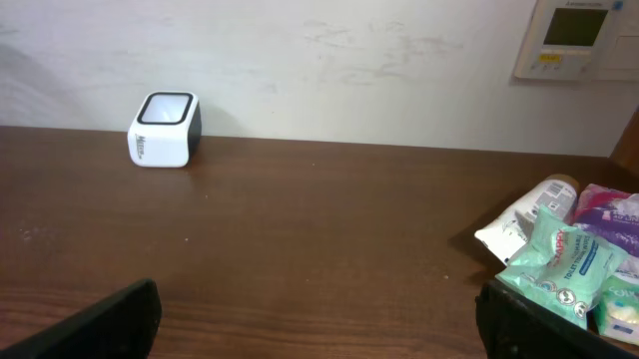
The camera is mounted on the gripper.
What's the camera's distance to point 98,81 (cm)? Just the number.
58.3
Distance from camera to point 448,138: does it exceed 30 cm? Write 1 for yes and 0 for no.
1
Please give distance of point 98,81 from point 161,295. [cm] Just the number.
47.7
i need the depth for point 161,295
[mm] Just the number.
296
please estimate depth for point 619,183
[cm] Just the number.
53.3
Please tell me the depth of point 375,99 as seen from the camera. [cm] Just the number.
58.4
